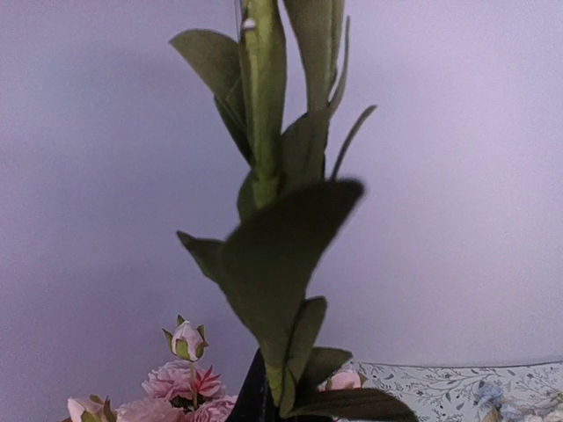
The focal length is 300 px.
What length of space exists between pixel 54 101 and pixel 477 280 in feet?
2.471

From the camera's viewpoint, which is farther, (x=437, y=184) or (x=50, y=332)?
(x=437, y=184)

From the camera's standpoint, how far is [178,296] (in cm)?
36.6

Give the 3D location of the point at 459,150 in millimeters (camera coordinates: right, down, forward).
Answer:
(329, -102, 473)

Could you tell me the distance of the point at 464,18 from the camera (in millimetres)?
391

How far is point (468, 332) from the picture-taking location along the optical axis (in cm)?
57.2

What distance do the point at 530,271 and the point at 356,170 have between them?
0.456 metres

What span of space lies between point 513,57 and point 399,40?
0.222m

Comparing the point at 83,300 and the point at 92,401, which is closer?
the point at 92,401

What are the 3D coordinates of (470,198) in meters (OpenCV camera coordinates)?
(0.363, -0.016, 0.492)

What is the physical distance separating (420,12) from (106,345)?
0.679 meters

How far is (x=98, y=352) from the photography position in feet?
0.836

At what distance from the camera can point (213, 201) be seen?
0.433 meters

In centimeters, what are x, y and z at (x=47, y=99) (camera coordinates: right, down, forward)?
(-21.6, -10.0, 21.1)

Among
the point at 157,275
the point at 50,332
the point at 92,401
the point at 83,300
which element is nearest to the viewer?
the point at 92,401

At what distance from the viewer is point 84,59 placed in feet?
0.783

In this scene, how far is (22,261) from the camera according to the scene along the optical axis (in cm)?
19.6

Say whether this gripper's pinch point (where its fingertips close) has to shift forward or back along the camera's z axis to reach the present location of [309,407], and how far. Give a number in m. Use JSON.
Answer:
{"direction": "back", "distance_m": 0.035}

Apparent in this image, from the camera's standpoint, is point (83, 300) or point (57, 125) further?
point (83, 300)

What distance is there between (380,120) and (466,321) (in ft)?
1.613

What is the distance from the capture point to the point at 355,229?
0.587 m

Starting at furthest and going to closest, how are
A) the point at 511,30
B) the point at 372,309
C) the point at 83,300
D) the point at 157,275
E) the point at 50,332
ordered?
1. the point at 372,309
2. the point at 511,30
3. the point at 157,275
4. the point at 83,300
5. the point at 50,332

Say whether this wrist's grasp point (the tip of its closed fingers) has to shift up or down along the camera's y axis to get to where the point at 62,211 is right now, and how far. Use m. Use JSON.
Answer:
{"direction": "up", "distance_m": 0.047}

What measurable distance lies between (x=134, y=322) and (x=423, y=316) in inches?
23.21

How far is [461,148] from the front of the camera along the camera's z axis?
0.470 m

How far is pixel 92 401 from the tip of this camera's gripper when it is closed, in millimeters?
119

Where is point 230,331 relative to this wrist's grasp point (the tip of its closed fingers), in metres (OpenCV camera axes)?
(-0.082, 0.160, 0.385)
